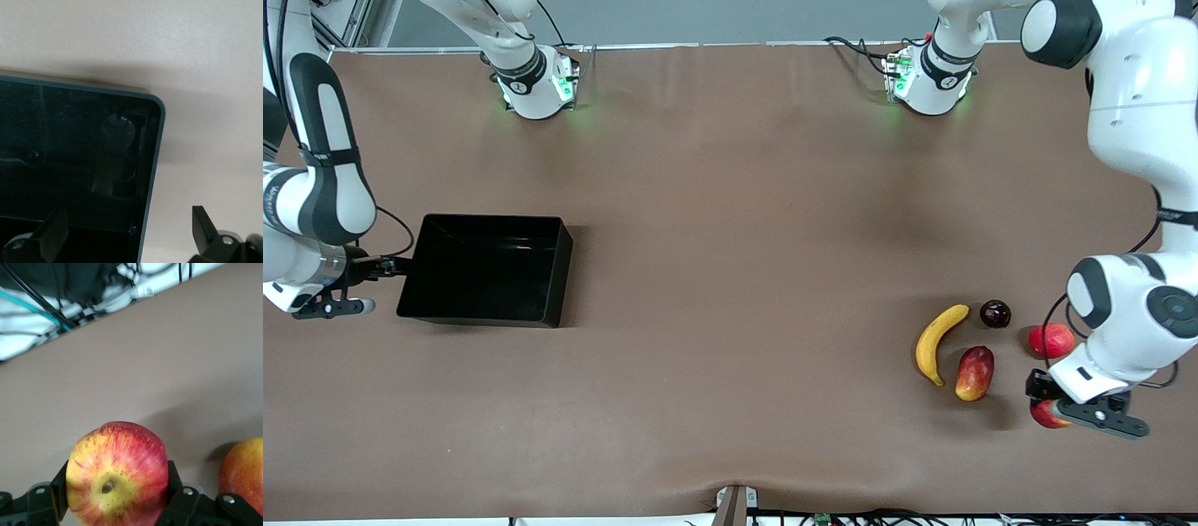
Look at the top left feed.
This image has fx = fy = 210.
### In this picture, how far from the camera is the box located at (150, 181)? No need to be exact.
Around 20 centimetres

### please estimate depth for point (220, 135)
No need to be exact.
Around 26 centimetres

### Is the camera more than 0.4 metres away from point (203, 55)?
No

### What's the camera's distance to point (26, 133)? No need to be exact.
Around 28 centimetres

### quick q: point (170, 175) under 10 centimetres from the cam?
No

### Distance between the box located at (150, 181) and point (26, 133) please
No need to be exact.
Around 18 centimetres

